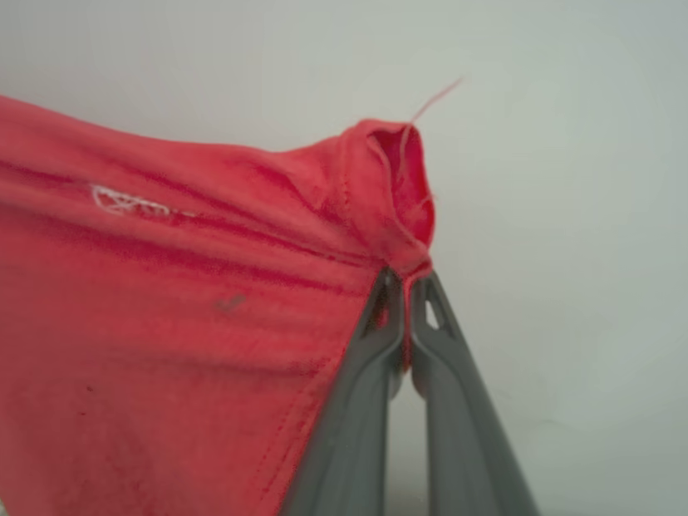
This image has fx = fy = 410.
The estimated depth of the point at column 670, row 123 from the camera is 226 millimeters.
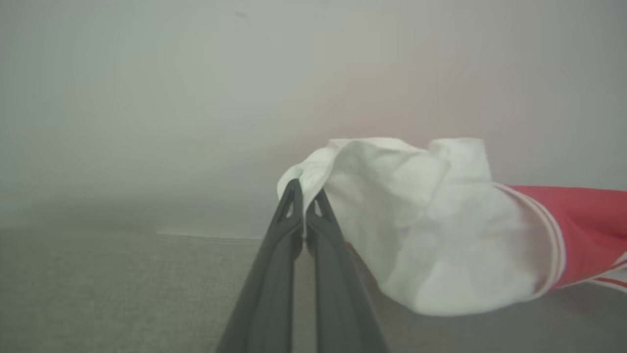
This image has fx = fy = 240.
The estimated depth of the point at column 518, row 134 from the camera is 294 millimeters.
